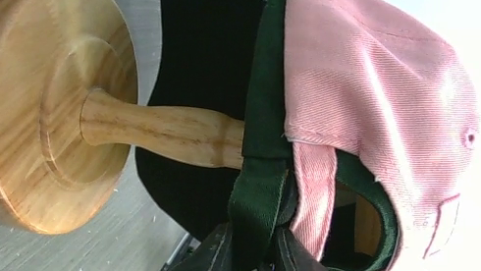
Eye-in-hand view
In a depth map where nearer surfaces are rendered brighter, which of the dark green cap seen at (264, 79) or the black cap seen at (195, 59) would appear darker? the black cap
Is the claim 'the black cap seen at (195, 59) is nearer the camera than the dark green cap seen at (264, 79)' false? yes
